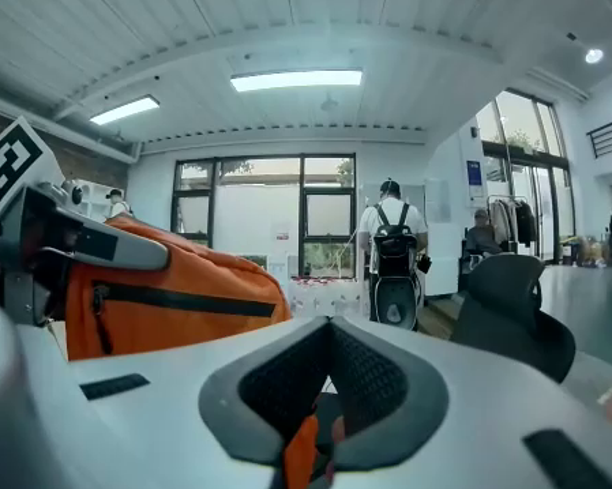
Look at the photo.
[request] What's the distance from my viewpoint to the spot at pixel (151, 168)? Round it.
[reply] about 3.7 meters
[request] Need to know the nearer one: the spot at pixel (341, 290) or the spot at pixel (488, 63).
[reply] the spot at pixel (488, 63)
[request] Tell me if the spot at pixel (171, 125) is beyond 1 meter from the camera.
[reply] yes
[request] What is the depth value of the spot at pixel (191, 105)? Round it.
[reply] about 2.4 meters
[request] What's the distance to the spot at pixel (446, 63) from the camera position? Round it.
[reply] about 1.3 meters
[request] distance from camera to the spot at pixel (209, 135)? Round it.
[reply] about 3.3 meters
